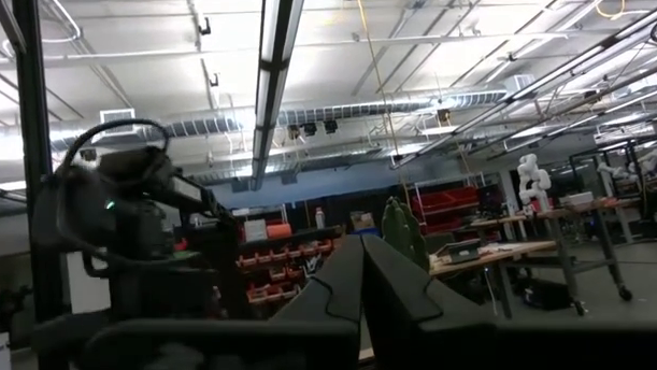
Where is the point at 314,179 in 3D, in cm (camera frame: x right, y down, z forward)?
(-19.8, -8.2, 489.9)

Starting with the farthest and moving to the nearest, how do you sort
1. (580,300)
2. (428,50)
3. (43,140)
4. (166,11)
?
1. (428,50)
2. (580,300)
3. (166,11)
4. (43,140)

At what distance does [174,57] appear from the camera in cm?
291.5

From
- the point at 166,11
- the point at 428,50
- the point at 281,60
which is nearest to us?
the point at 281,60

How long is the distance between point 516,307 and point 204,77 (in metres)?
3.79

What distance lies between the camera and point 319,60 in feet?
11.20

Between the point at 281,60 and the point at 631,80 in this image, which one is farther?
the point at 631,80

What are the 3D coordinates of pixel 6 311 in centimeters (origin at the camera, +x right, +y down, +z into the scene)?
(-325.7, 128.0, 345.8)

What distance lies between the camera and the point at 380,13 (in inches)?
117.46

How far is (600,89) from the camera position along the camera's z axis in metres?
4.61

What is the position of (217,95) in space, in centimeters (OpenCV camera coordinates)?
(-117.1, -94.8, 367.6)

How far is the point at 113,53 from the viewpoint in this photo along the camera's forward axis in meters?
2.82

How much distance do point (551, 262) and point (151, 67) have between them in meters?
4.07

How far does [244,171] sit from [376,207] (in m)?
1.88

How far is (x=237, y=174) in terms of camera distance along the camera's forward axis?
4779 mm

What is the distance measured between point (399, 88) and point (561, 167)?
2.71m

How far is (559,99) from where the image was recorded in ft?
16.01

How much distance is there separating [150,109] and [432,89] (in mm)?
3288

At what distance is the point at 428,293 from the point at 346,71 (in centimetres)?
383.4

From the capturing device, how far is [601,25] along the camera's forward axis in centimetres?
367.5

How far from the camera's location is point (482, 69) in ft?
13.87

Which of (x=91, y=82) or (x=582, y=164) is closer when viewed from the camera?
(x=91, y=82)
